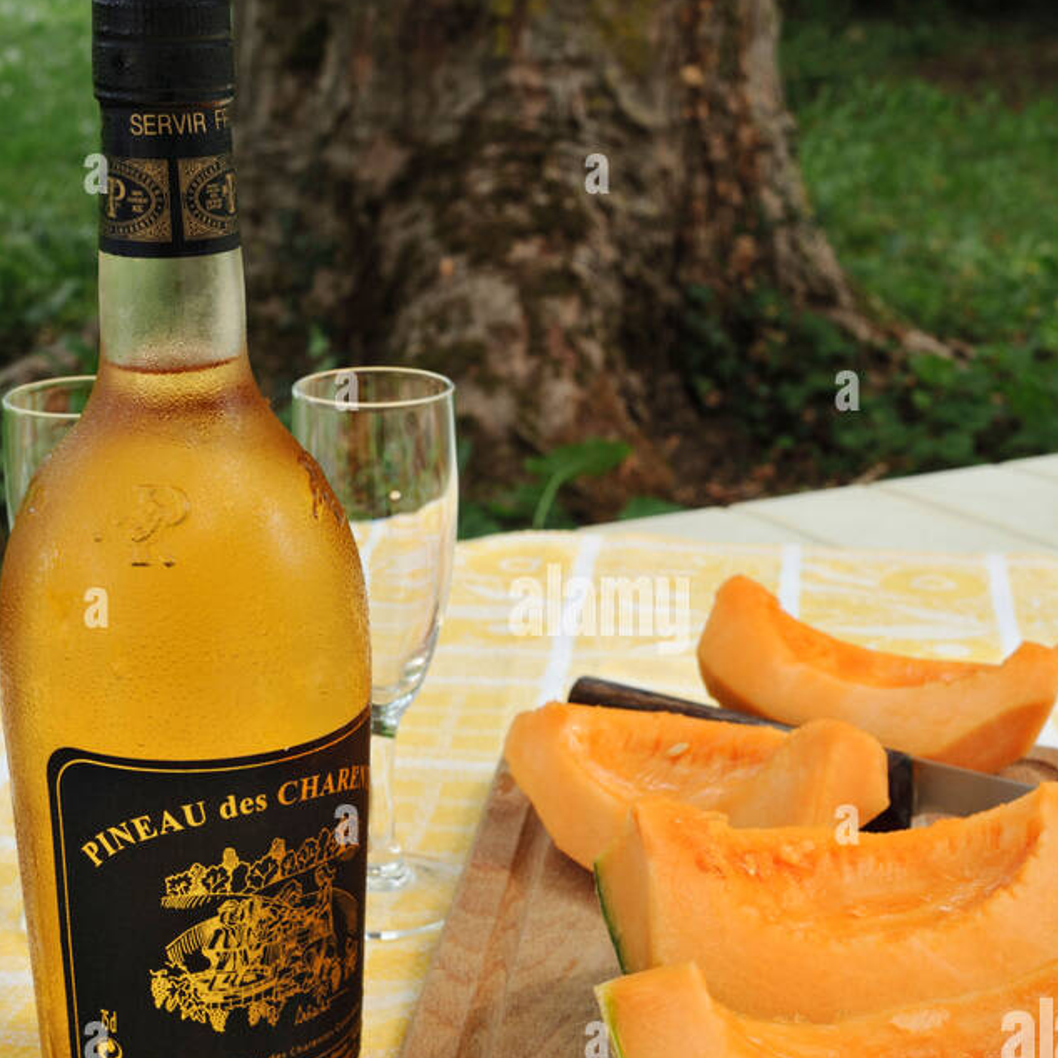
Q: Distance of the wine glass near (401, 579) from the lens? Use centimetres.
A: About 76.7 cm
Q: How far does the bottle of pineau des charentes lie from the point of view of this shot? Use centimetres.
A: About 64.8 cm
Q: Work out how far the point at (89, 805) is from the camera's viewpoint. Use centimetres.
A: About 63.2 cm
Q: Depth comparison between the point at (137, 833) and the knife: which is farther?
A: The knife
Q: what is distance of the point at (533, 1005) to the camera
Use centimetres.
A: About 73.2 cm
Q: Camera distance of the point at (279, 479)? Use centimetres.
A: About 66.4 cm
